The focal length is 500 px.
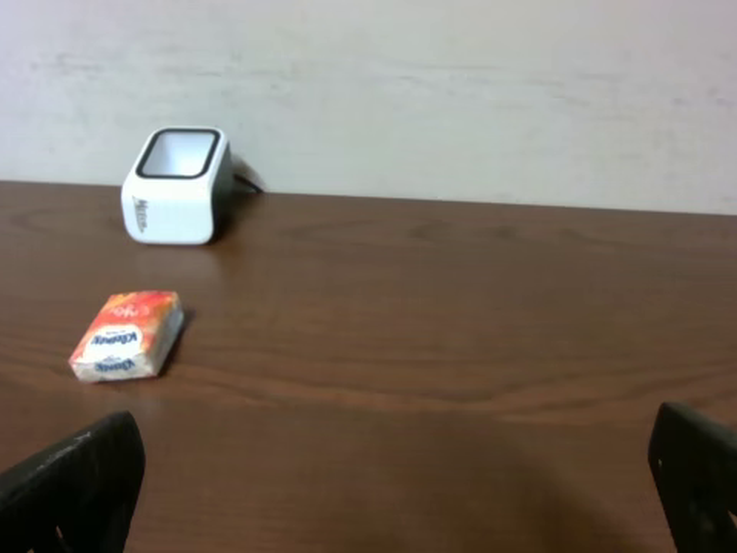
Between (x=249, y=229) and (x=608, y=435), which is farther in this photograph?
(x=249, y=229)

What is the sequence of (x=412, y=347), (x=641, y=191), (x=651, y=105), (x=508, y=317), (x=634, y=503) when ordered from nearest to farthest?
1. (x=634, y=503)
2. (x=412, y=347)
3. (x=508, y=317)
4. (x=651, y=105)
5. (x=641, y=191)

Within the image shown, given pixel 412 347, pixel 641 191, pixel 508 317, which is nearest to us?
pixel 412 347

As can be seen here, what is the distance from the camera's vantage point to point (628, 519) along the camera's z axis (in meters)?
0.252

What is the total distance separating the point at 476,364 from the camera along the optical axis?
355 millimetres

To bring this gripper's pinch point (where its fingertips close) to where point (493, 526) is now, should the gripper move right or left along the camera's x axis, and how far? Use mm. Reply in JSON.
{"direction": "right", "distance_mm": 60}

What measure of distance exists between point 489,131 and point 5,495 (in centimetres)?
55.6

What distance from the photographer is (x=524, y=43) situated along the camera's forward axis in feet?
1.657

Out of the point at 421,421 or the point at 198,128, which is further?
the point at 198,128

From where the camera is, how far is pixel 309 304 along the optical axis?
417 millimetres

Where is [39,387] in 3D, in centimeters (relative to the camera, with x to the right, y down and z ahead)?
(-21.8, 7.4, 33.7)

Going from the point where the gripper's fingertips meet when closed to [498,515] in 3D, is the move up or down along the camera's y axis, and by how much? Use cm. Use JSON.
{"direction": "down", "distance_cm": 9.0}

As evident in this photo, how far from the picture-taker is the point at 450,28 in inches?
19.93

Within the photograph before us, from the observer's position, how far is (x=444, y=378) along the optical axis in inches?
13.48

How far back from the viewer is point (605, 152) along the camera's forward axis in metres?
0.553

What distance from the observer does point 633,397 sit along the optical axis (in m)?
0.325

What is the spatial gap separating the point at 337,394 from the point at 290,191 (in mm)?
352

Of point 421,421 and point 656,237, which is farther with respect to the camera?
point 656,237

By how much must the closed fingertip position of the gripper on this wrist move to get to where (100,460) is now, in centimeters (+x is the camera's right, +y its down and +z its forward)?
(-4.7, -0.5, -1.3)

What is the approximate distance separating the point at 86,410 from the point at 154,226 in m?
0.222

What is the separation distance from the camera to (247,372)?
1.144 feet

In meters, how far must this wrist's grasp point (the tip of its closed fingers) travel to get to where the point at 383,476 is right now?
0.198

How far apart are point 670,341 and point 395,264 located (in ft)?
0.782

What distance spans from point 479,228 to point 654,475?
1.511 feet

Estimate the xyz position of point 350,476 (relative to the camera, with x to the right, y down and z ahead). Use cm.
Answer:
(-0.9, 11.1, 27.7)

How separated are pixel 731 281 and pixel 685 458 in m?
0.465

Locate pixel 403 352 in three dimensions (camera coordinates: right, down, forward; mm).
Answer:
(26, 56, 367)
